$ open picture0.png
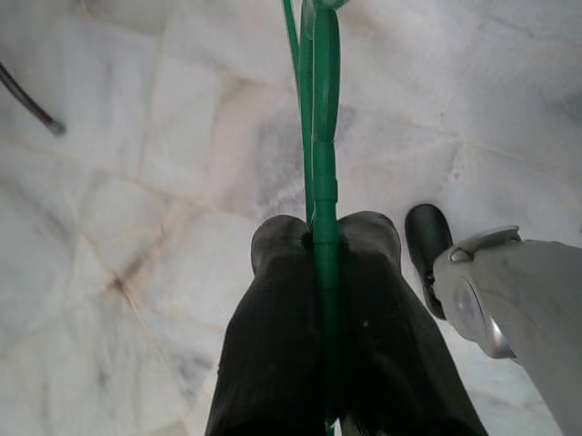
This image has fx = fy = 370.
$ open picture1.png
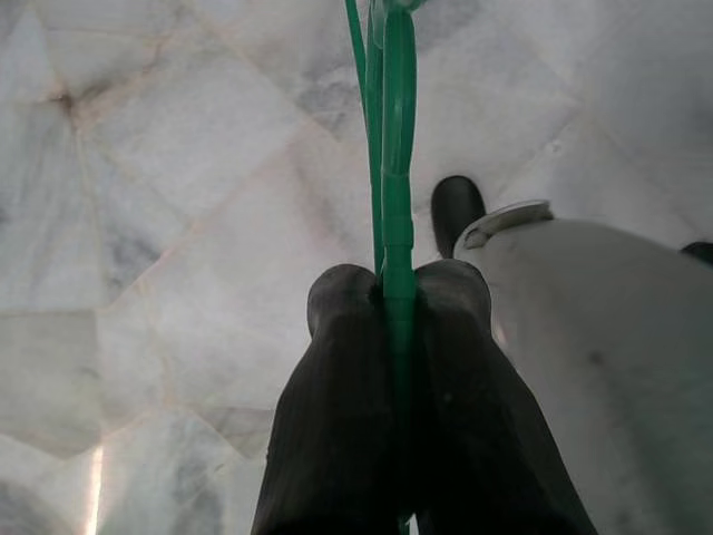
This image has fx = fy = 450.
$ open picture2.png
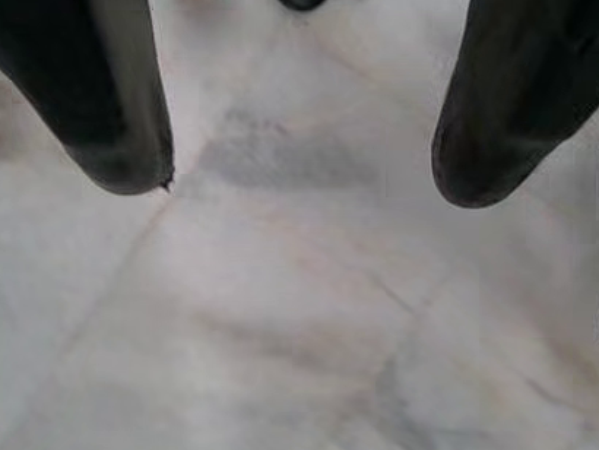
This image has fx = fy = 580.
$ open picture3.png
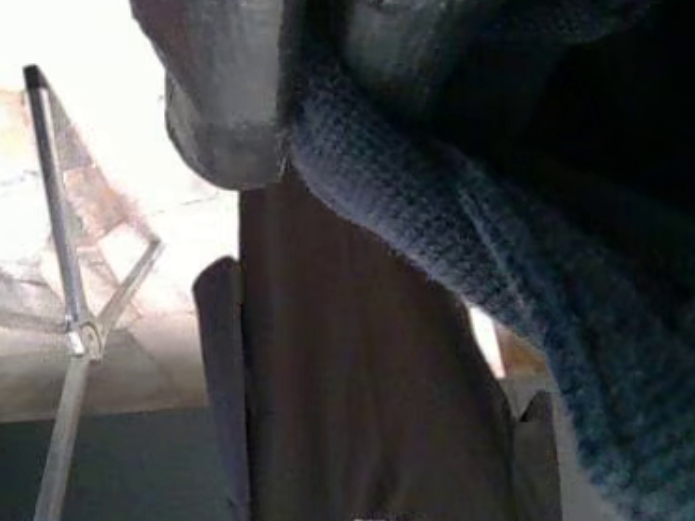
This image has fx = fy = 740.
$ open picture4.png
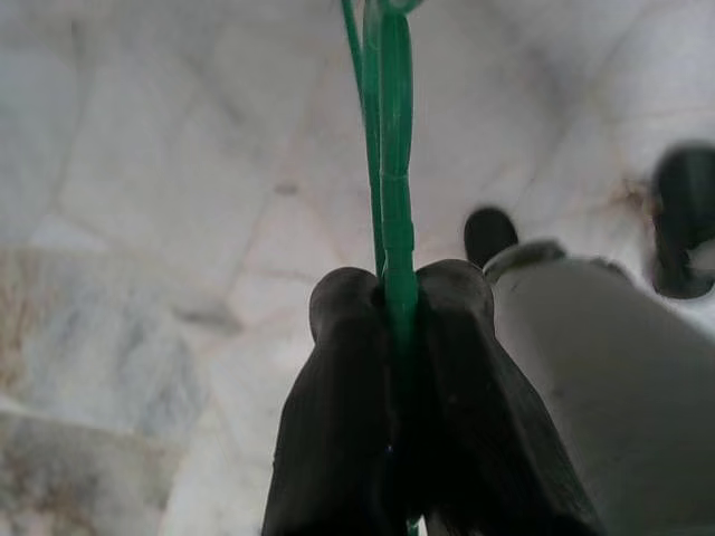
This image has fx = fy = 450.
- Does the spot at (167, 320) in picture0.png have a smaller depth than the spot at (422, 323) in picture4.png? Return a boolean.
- False
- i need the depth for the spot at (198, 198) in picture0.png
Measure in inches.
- 27.2 inches
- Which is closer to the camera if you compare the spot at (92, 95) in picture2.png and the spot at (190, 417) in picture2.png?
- The spot at (92, 95) in picture2.png
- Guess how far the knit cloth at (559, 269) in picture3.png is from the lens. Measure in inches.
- 2.4 inches
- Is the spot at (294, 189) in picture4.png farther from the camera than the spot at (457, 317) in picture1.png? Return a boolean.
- True
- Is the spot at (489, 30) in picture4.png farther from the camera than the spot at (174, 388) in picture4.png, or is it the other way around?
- The spot at (174, 388) in picture4.png
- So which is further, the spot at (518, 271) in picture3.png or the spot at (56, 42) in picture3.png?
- The spot at (56, 42) in picture3.png
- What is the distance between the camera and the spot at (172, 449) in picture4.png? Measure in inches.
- 28.6 inches
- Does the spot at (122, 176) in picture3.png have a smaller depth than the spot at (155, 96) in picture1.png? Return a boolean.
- False
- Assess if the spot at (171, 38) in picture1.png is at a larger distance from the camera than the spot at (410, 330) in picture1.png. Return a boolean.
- True
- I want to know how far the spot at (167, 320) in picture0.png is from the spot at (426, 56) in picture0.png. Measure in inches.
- 26.7 inches
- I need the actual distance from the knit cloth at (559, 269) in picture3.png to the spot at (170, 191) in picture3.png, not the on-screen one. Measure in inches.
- 45.6 inches
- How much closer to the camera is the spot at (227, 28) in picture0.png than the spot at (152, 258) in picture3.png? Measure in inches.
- 23.5 inches
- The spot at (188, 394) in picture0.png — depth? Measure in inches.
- 28.9 inches
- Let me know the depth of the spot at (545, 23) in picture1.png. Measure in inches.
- 21.5 inches
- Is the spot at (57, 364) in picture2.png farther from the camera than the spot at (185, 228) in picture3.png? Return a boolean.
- False
